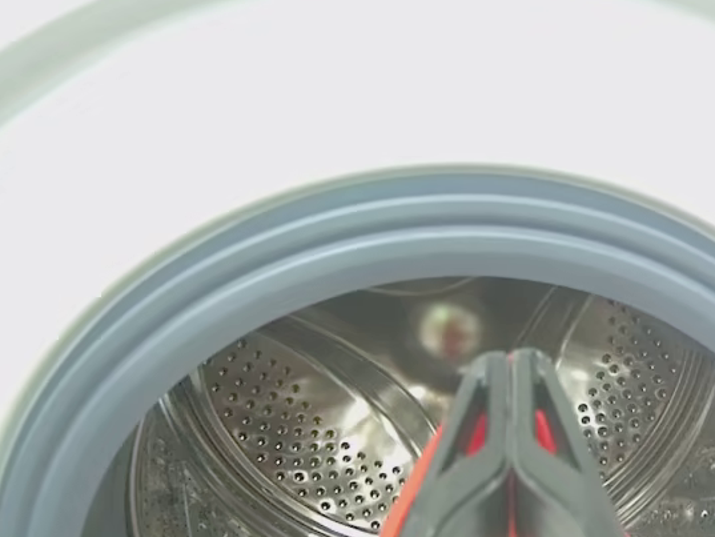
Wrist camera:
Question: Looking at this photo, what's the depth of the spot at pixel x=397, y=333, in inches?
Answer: 24.1 inches.

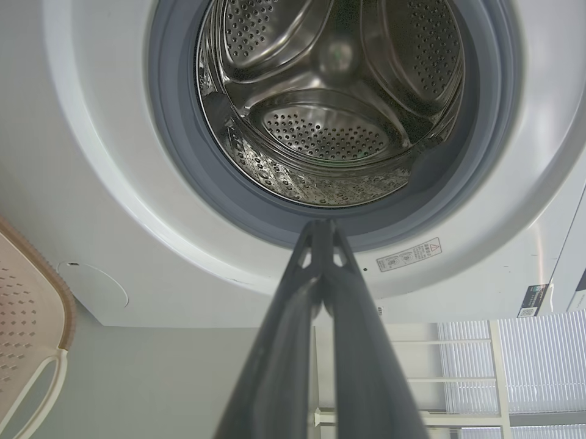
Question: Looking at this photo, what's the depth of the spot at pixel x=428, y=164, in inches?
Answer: 13.5 inches.

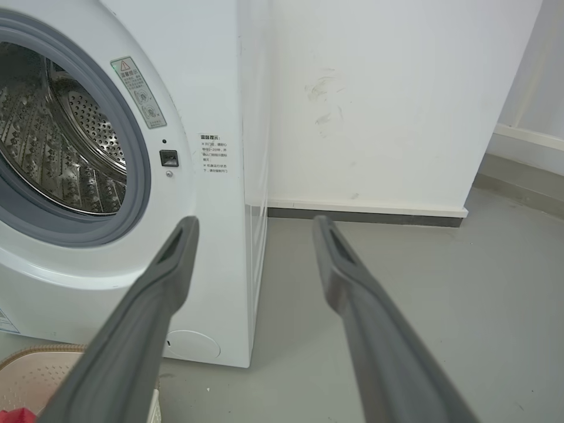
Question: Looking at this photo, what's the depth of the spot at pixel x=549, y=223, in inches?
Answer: 44.5 inches.

